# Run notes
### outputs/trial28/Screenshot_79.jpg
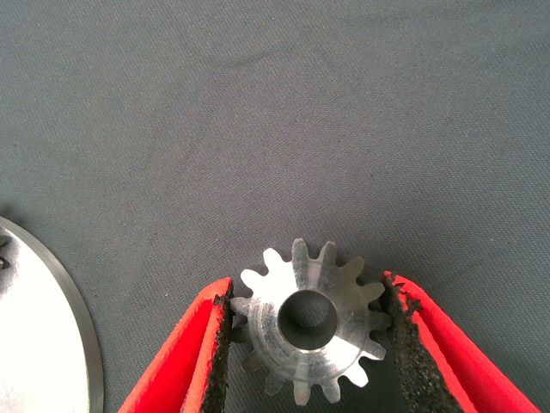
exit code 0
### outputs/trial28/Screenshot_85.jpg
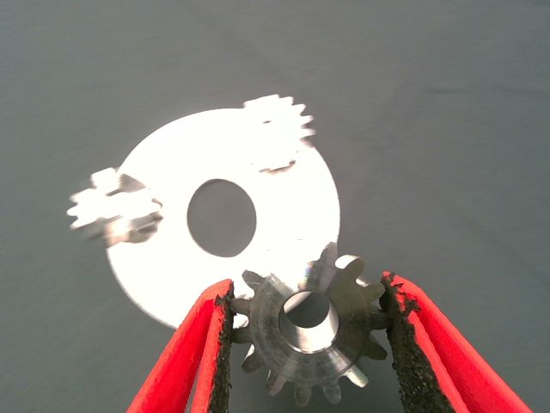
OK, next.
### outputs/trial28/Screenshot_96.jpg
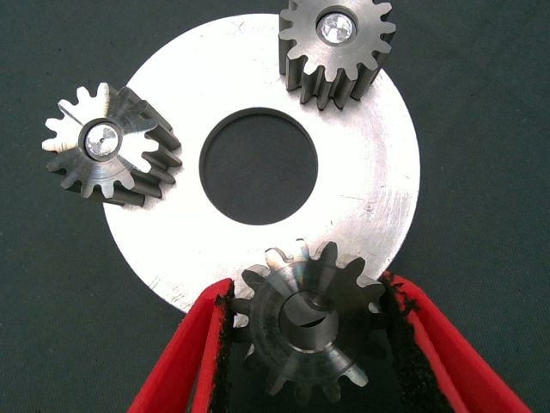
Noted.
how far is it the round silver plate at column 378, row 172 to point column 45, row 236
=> around 0.153 metres
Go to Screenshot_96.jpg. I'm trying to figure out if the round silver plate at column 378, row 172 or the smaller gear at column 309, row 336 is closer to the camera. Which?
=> the smaller gear
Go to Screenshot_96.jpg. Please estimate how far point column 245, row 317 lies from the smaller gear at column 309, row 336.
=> around 0.020 metres
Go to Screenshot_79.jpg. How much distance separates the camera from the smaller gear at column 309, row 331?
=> around 0.090 metres
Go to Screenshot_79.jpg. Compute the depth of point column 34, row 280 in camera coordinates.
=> around 0.103 metres
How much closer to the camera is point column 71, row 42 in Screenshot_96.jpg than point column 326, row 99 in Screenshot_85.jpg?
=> 0.065 metres
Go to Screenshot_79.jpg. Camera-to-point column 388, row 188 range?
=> around 0.107 metres
